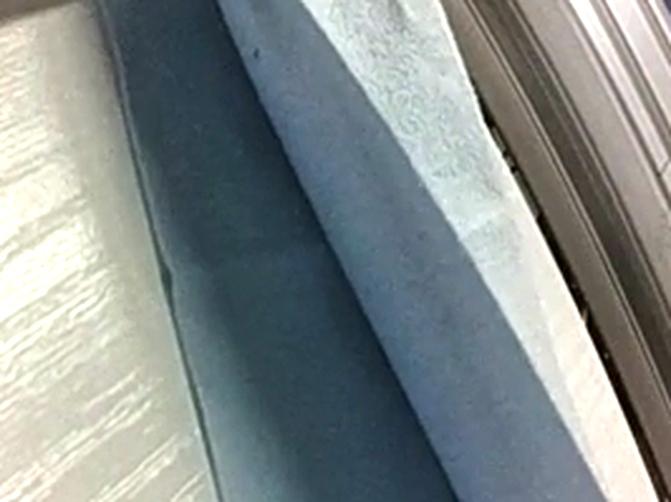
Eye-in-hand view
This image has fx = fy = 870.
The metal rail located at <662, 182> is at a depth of 17 cm.
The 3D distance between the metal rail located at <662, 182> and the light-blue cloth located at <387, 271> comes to 9 cm.
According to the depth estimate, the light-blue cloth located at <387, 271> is 10 cm from the camera.
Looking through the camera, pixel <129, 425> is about 8 cm away.
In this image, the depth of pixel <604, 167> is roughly 17 cm.
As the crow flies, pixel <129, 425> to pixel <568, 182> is 12 cm.
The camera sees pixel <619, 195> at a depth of 17 cm.
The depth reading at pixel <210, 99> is 10 cm.
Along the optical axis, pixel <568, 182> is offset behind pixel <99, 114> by 9 cm.
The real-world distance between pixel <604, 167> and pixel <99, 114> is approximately 11 cm.
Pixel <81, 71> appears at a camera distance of 9 cm.
